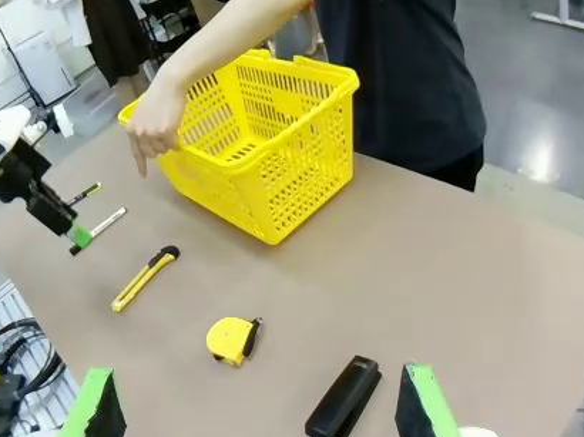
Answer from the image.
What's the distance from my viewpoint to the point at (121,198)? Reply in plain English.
That's 39.1 in.
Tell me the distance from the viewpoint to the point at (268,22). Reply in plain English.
It's about 26.7 in away.
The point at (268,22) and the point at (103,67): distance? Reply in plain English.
~78.8 in
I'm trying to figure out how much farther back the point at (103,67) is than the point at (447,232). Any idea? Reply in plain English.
Around 66.2 in deeper.
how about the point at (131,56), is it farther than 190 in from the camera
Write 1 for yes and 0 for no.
0
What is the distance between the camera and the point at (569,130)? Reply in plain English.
Roughly 88.1 in.
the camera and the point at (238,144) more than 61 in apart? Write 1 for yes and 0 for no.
0
